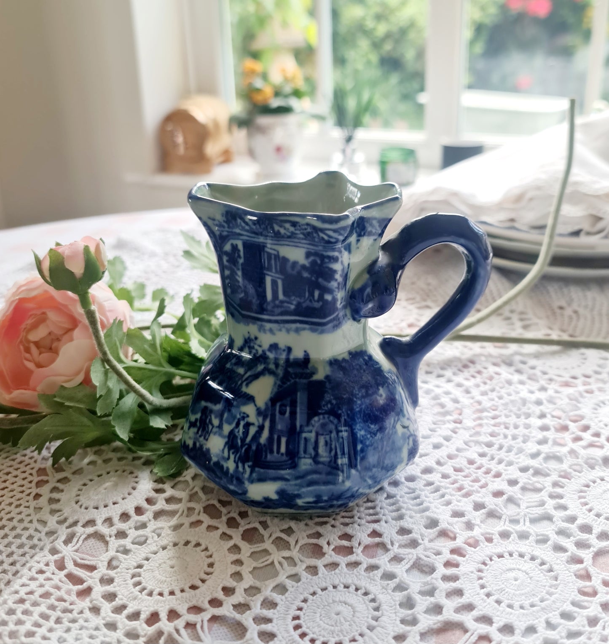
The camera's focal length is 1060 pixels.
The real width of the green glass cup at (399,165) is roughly 8 cm.
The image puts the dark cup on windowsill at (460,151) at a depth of 184 cm.
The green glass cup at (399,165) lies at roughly 193 cm from the camera.
